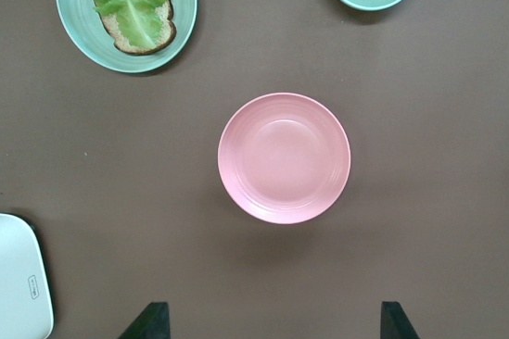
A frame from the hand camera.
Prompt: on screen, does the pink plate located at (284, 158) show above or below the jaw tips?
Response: above

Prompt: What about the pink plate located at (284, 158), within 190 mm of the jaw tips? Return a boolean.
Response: false

